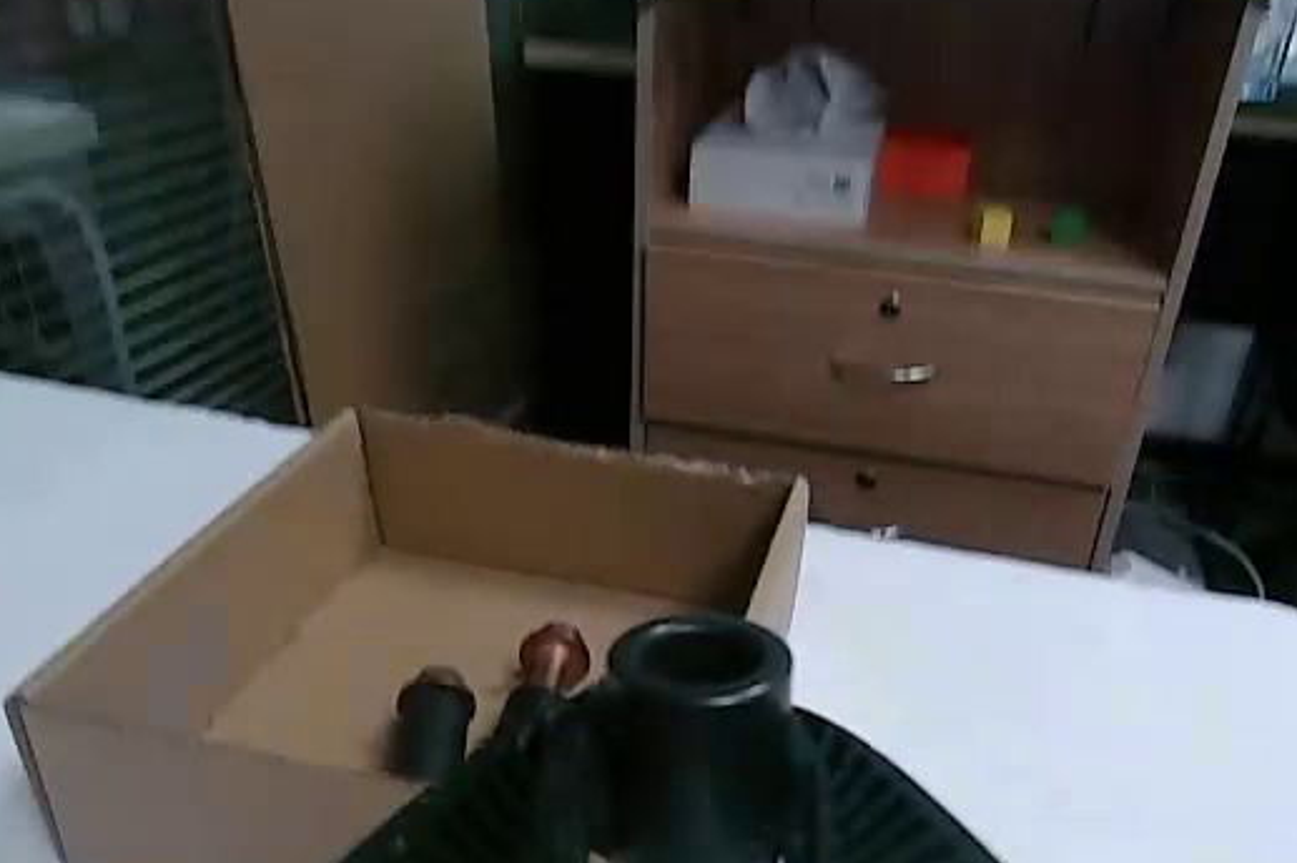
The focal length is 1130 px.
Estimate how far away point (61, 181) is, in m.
0.924
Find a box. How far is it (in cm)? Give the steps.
Location: (159, 688)
Edges: (44, 811), (671, 462)
Apparent span = sqrt((671 - 44)^2 + (811 - 462)^2) = 718 px
Actual span ≈ 18.6 cm
Distance from the camera = focal length * actual span / apparent span = 1130 * 18.6 / 718 = 29.3 cm
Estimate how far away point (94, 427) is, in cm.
45.4
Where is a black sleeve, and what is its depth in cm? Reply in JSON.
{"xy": [696, 829], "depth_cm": 12.0}
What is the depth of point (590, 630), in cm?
35.5
